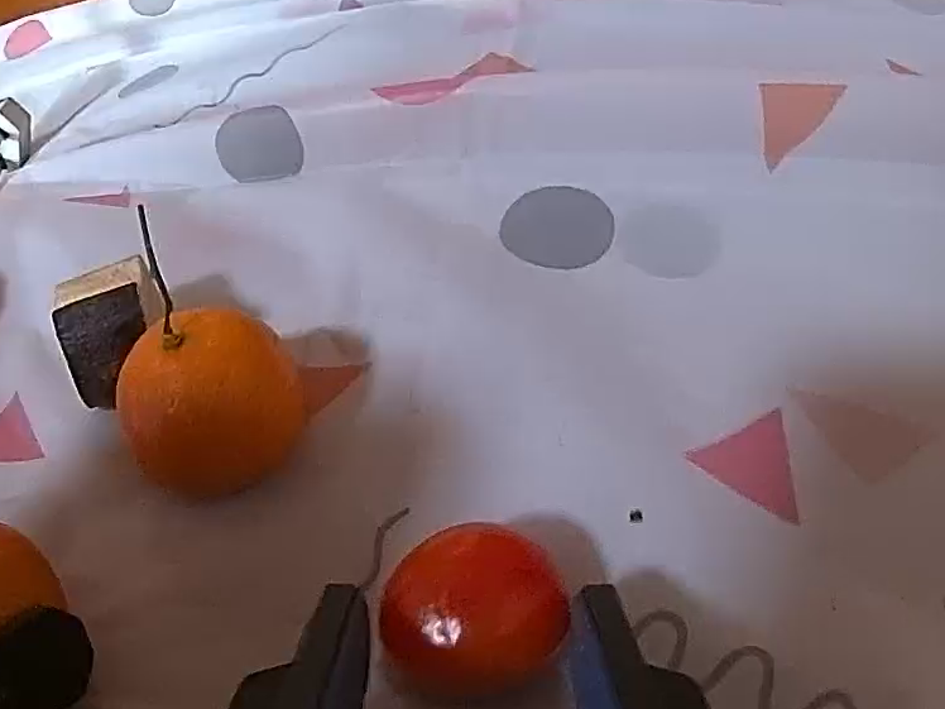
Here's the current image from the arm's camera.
For the red tomato, the width is 2.9 centimeters.
Measured from the camera, the red tomato is 11.6 centimeters away.
